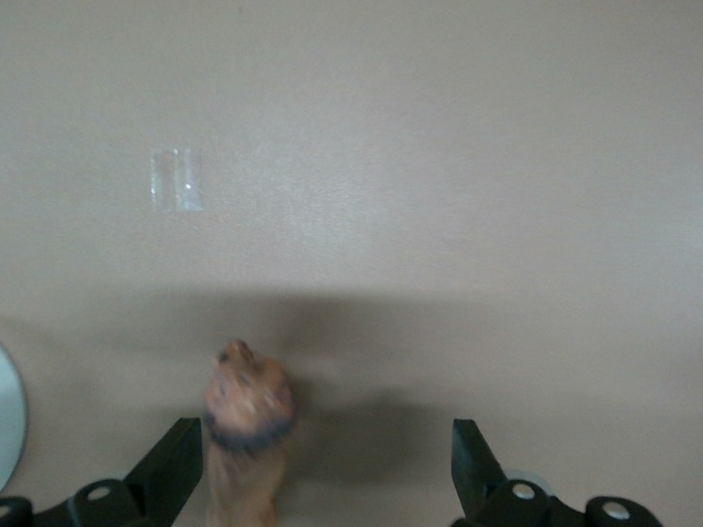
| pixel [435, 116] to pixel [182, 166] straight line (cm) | 13 |
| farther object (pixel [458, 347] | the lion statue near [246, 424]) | pixel [458, 347] |
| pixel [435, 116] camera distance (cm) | 21 |
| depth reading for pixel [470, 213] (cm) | 21 |
